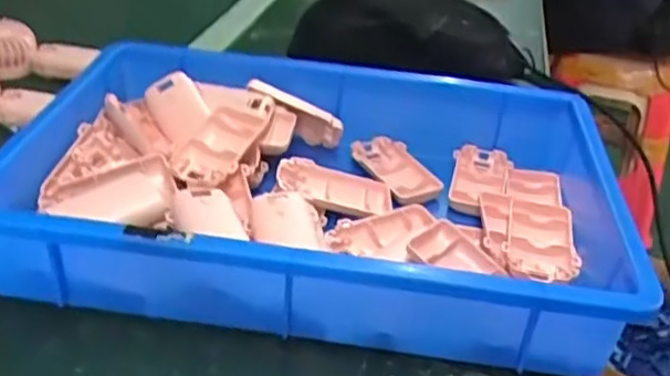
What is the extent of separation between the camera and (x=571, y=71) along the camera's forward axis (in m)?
1.85

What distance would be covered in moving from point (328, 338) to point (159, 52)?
0.34 meters

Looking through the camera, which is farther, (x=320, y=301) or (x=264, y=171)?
(x=264, y=171)

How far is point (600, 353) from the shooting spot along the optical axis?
43.2 cm

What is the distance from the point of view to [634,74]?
176.6cm

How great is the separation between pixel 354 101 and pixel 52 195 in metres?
0.28

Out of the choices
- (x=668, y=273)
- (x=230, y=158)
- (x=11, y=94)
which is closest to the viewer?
(x=230, y=158)

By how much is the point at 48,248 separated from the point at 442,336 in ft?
0.82

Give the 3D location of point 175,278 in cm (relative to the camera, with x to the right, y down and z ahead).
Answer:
(-9.9, 5.6, 44.1)

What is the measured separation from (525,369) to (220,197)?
240mm

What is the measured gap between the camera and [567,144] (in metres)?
0.63

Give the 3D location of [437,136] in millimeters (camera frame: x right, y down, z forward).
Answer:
(97, -49, 674)

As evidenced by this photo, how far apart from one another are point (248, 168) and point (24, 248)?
0.597ft

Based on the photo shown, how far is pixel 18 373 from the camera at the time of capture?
428 mm

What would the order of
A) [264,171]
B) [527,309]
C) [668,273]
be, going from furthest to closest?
[668,273]
[264,171]
[527,309]

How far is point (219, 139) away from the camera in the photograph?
57.9 cm

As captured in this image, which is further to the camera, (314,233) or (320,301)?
(314,233)

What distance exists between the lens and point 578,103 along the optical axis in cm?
62.6

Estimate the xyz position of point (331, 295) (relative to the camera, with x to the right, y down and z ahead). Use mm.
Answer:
(-2, 65, 431)

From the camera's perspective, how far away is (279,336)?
0.46m

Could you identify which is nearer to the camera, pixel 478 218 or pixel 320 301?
pixel 320 301

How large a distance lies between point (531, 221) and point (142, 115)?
1.098 feet

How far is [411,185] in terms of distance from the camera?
0.63 m
